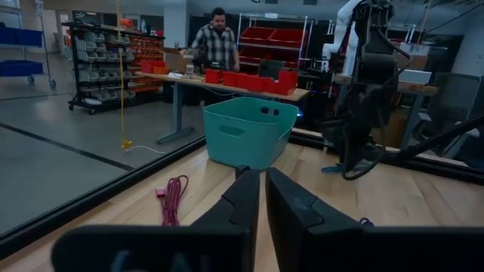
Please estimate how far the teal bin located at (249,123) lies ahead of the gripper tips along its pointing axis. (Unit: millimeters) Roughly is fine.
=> 384
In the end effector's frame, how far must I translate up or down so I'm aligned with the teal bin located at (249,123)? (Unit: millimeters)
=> 87 down
